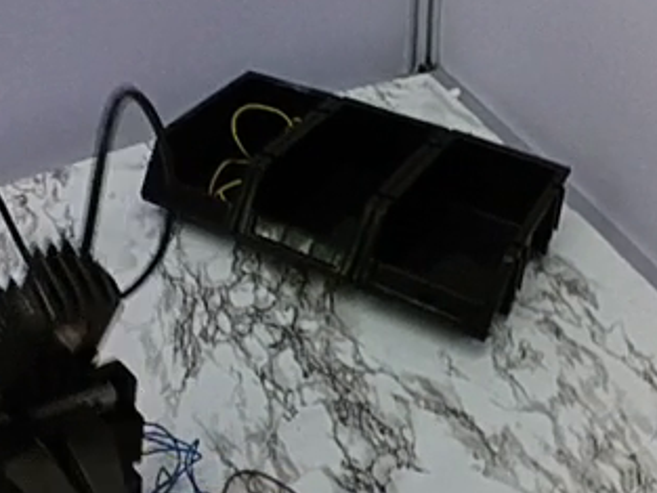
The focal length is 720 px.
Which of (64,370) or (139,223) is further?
(139,223)

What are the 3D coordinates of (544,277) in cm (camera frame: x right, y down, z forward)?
(19.2, 2.7, 62.5)

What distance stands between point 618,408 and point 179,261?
0.404 m

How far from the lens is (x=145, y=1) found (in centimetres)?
78.9

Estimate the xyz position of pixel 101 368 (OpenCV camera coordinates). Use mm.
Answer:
(-91, 47, 278)

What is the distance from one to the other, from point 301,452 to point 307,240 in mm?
185

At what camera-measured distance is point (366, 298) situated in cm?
61.4

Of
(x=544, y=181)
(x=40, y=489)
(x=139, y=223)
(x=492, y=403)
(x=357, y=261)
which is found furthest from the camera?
(x=139, y=223)

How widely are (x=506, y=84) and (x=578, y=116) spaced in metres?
0.135

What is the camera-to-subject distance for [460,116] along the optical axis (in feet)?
2.749

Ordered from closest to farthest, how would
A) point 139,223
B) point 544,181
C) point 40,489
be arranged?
point 40,489 → point 544,181 → point 139,223

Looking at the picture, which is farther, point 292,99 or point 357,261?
point 292,99

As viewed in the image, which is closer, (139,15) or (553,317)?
(553,317)

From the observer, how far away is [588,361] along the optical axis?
549mm

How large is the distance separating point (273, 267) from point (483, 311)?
20.4cm

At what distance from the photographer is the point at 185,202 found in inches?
26.35

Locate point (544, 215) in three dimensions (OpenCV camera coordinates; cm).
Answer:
(17.6, -2.7, 57.4)

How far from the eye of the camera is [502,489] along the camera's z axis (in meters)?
0.468

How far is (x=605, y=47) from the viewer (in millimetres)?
635

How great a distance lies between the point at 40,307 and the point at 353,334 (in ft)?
1.339

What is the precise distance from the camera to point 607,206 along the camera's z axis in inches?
27.43

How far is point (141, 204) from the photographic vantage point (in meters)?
0.731

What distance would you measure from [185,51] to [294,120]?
19.5 cm
